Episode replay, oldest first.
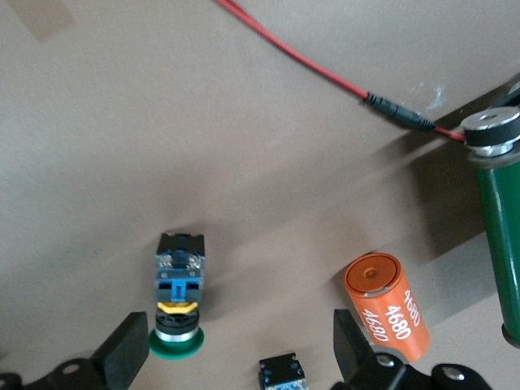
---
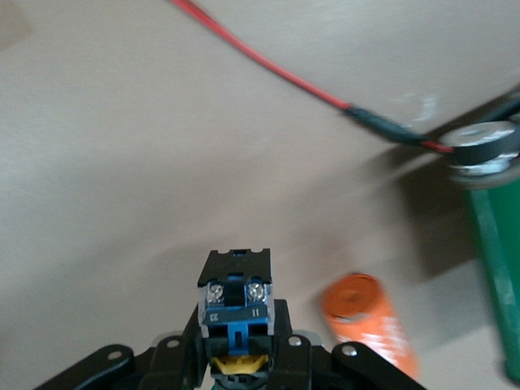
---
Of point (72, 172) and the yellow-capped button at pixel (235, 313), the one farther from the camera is point (72, 172).
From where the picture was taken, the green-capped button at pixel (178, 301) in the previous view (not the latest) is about 0.197 m away.
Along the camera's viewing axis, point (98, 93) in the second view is 0.183 m out.
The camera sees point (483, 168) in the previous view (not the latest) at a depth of 0.188 m.
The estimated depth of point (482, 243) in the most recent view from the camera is 0.178 m.
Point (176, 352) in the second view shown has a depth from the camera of 0.111 m.
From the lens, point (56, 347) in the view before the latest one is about 0.224 m away.
